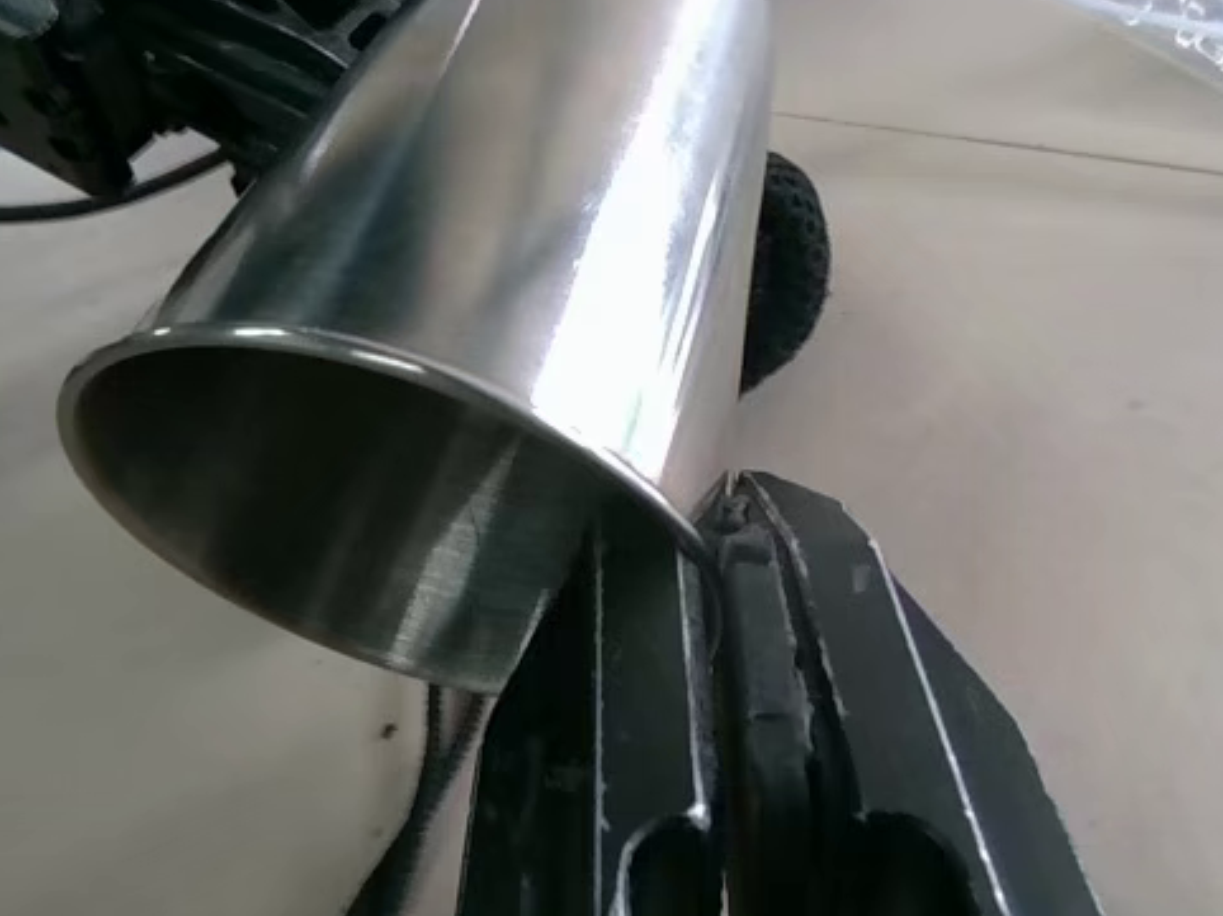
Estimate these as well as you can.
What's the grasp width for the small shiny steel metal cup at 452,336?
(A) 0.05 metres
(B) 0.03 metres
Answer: (A) 0.05 metres
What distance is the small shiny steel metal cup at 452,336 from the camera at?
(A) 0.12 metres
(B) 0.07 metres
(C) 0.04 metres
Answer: (B) 0.07 metres
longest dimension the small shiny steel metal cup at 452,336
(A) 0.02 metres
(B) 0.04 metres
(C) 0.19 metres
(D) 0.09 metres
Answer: (D) 0.09 metres
